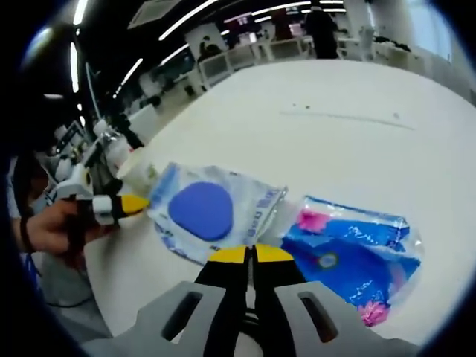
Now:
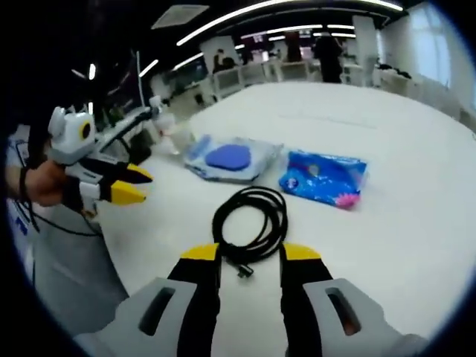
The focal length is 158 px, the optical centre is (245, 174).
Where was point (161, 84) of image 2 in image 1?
[150, 82]
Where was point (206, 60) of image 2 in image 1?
[192, 50]
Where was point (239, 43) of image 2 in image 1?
[223, 29]
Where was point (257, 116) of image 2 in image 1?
[246, 115]
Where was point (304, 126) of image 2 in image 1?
[318, 131]
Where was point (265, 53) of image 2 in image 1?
[252, 34]
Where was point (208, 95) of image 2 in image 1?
[197, 86]
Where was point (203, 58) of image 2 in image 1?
[189, 48]
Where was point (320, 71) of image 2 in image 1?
[313, 48]
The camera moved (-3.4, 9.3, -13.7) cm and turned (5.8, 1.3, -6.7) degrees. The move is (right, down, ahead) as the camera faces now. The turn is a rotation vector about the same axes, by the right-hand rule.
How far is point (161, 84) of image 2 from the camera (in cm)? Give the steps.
Match in image 1: (150, 82)
Lens distortion: too large to triangulate
Estimated depth ≈ 363.8 cm
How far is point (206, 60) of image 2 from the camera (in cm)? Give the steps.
Match in image 1: (192, 50)
Lens distortion: too large to triangulate
Estimated depth ≈ 336.5 cm
